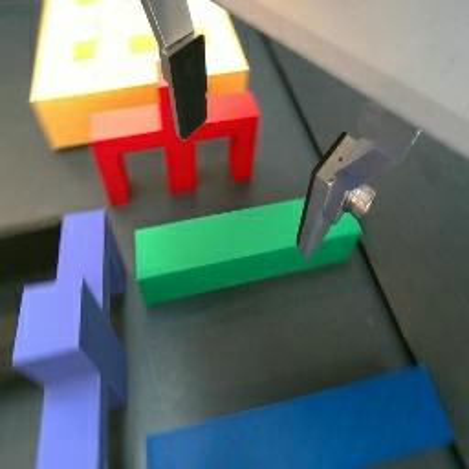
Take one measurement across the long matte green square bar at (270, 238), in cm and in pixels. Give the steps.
Real span ~ 19.6 cm
Endpoints: (137, 268), (355, 220)
Apparent span = sqrt((355 - 137)**2 + (268 - 220)**2) = 223 px
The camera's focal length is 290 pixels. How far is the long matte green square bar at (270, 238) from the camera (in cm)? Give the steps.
Distance = focal length * real span / apparent span = 290 * 19.6 / 223 = 25.5 cm
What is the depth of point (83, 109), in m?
0.306
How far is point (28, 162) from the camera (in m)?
0.320
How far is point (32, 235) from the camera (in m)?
0.230
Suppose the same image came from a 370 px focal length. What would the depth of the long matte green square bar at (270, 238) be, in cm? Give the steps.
Distance = focal length * real span / apparent span = 370 * 19.6 / 223 = 32.5 cm
